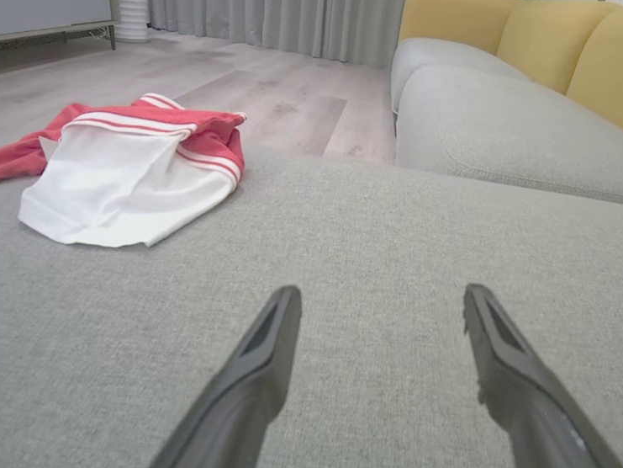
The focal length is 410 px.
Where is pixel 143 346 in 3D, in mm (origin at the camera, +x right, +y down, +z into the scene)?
(-83, 56, 215)

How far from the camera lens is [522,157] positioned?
2.091ft

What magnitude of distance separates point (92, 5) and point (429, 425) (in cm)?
296.2

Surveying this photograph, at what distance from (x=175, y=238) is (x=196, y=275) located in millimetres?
45

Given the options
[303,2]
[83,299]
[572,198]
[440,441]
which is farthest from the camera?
[303,2]

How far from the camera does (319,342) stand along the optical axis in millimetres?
218

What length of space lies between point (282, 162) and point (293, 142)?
4.108 ft

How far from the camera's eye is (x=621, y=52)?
1.142 meters

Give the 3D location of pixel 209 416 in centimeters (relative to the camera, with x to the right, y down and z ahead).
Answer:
(-1.7, 3.0, 6.9)

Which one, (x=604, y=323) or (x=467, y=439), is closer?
(x=467, y=439)

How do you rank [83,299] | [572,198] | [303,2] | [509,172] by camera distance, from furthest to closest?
[303,2]
[509,172]
[572,198]
[83,299]

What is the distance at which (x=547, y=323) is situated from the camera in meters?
0.231

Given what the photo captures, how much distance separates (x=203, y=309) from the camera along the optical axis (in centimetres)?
23.6

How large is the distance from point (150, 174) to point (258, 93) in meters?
2.085

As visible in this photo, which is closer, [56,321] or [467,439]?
[467,439]

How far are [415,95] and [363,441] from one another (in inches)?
48.40

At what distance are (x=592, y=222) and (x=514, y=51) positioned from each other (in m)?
2.229

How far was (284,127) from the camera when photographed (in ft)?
5.973

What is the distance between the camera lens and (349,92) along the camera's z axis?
257.4cm

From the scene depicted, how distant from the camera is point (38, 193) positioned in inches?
12.26

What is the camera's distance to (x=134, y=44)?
3.040 metres

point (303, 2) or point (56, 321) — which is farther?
point (303, 2)

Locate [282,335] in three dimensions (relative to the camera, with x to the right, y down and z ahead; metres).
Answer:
(-0.006, 0.022, 0.089)
